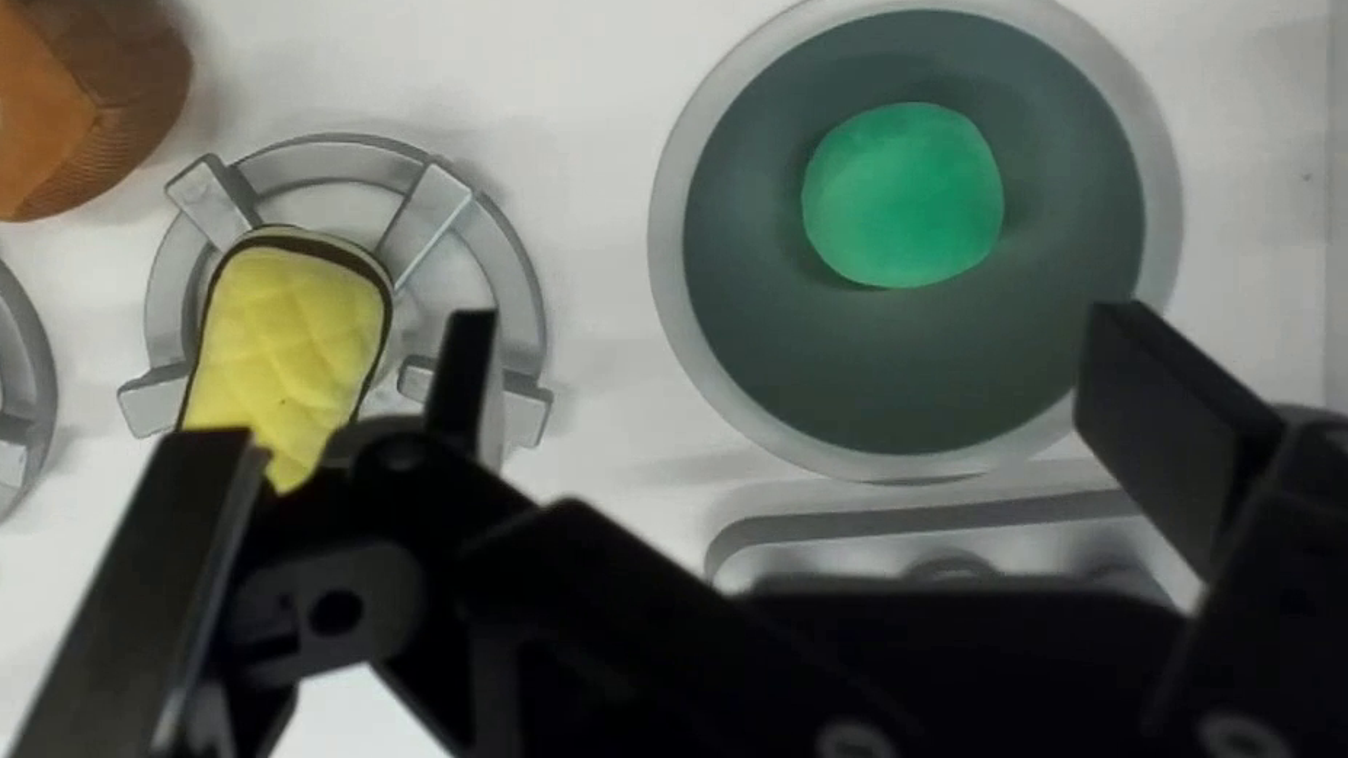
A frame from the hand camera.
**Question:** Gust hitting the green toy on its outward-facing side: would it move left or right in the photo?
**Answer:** left

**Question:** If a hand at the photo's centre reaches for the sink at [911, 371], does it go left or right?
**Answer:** right

